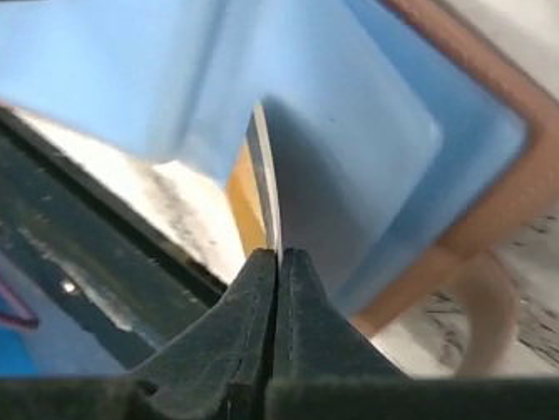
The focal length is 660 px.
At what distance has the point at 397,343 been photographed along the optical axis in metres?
0.194

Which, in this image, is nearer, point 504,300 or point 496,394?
point 496,394

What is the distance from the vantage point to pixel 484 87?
11.9 centimetres

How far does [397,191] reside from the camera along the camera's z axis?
0.139 meters

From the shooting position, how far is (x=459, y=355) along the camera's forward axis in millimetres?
177

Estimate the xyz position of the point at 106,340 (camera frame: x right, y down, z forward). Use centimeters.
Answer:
(-9.8, 7.4, 38.1)

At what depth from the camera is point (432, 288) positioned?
0.527 feet

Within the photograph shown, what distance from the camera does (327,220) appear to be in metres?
0.158

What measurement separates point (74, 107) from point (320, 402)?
0.166 m

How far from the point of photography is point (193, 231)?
242 mm

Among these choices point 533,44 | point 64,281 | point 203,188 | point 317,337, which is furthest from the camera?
point 64,281

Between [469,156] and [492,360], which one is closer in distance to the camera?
[469,156]

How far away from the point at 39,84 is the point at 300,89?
7.8 cm

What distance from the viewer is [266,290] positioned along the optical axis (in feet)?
0.376

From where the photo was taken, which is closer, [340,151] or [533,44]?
[533,44]

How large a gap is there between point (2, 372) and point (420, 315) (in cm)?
45.7

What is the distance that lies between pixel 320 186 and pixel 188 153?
5.2 cm

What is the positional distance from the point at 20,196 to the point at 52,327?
0.420ft

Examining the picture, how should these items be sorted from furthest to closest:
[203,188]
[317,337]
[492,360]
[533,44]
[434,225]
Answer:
1. [203,188]
2. [492,360]
3. [434,225]
4. [533,44]
5. [317,337]

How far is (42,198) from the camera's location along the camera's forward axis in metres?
0.335

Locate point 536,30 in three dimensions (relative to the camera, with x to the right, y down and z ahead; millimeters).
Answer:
(45, -31, 111)

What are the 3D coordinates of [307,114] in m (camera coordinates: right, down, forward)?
(0.006, -0.022, 0.148)

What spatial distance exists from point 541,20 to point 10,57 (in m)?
0.136
